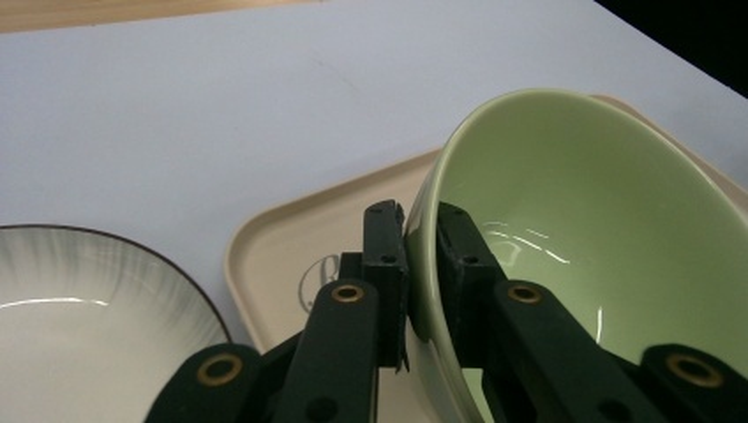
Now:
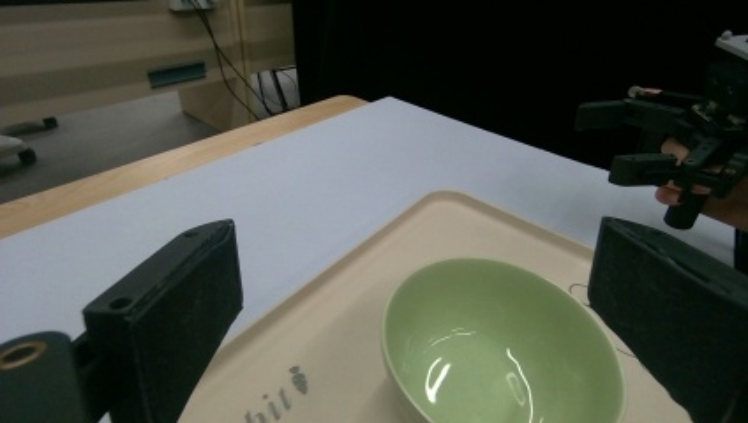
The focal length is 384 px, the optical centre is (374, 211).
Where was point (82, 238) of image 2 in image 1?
[243, 37]
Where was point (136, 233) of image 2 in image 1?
[292, 47]
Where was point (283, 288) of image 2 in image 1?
[426, 141]
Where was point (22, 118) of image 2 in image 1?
out of view
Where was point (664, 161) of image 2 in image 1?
out of view
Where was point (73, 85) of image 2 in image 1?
out of view
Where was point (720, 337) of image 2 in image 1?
on the gripper
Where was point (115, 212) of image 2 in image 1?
[273, 21]
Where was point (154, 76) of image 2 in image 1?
out of view
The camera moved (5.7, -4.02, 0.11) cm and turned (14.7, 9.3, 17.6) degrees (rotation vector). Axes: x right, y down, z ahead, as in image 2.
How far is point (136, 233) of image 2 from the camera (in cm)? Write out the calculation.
Same point in image 1: (292, 47)
Lens distortion: small
Corrected for the turn = (292, 47) rotated by (-14.7, -9.3, -17.6) degrees = (201, 188)
Parallax in x = 201 − 136 = 65 px
Pixels from centre = 201 − 374 = -173 px
Depth = (focal length × move right − pixels from centre × move ahead) ÷ parallax = (384 × 5.7 − (-173) × 0.11) ÷ 65 = (2188.8 − (-19.03)) ÷ 65 = 2207.83 ÷ 65 = 34.0 cm
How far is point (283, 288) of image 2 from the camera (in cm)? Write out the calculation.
Same point in image 1: (426, 141)
Lens distortion: small
Corrected for the turn = (426, 141) rotated by (-14.7, -9.3, -17.6) degrees = (356, 236)
Parallax in x = 356 − 283 = 73 px
Pixels from centre = 356 − 374 = -18 px
Depth = (focal length × move right − pixels from centre × move ahead) ÷ parallax = (384 × 5.7 − (-18) × 0.11) ÷ 73 = (2188.8 − (-1.98)) ÷ 73 = 2190.78 ÷ 73 = 30.0 cm
